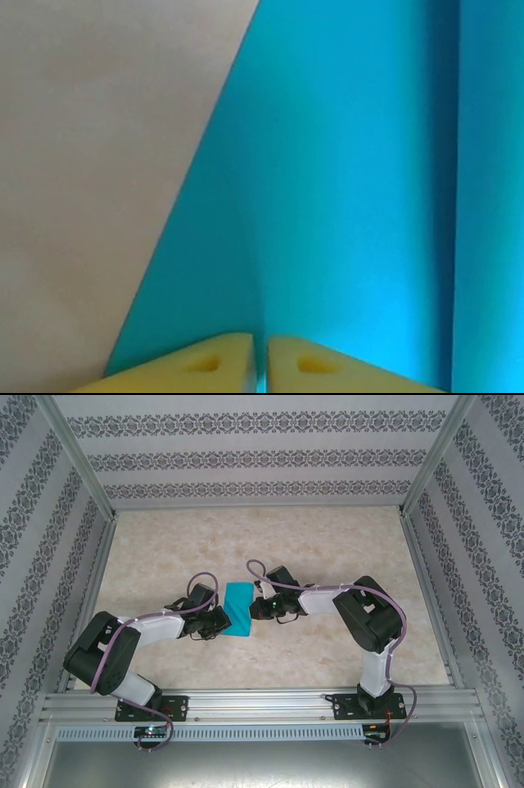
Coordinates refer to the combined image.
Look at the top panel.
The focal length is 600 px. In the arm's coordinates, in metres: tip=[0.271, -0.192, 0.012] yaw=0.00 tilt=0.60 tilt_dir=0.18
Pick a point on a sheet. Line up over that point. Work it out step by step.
Sheet: at (385, 80)
Going straight down, the gripper lands at: (254, 358)
Gap right in the image: about 0.022 m
Gap up in the image: about 0.042 m
Image right, in the arm's axes = (cos(yaw), sin(yaw)) = (cos(0.00), sin(0.00)) = (1.000, 0.000)
Image up, in the arm's axes = (-sin(yaw), cos(yaw)) = (0.000, 1.000)
Move = gap right * image right + gap up * image up = 0.022 * (1.000, 0.000) + 0.042 * (0.000, 1.000) = (0.022, 0.042) m
Target = tip + move = (0.271, -0.192) + (0.022, 0.042) = (0.293, -0.150) m
Length of the move = sqrt(0.022^2 + 0.042^2) = 0.047 m
Lined up to begin with (within 0.02 m)? 0.047 >= 0.02, so no
